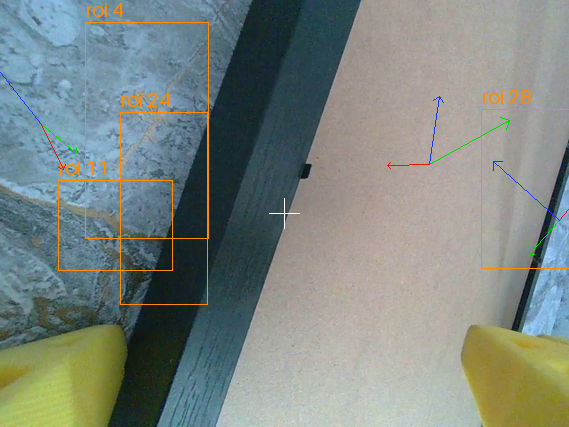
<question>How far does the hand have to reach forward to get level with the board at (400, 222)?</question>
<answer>About 9.6 cm along the axis.</answer>
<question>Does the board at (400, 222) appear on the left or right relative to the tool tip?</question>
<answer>Right, no doubt.</answer>
